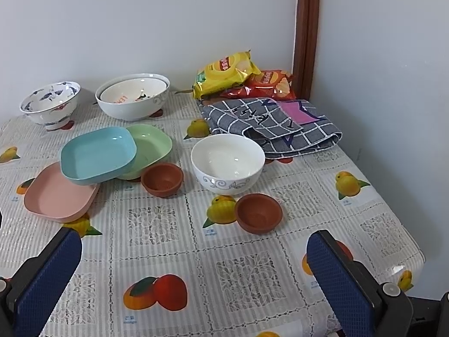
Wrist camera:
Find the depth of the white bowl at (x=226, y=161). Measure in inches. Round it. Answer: 19 in.
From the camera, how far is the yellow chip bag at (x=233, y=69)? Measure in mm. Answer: That's 660 mm.
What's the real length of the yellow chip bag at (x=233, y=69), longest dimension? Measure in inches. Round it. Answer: Roughly 7 in.
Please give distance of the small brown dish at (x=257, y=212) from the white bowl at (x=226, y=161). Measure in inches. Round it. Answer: My estimate is 5 in.
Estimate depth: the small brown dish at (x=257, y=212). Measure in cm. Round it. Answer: It's about 40 cm away.
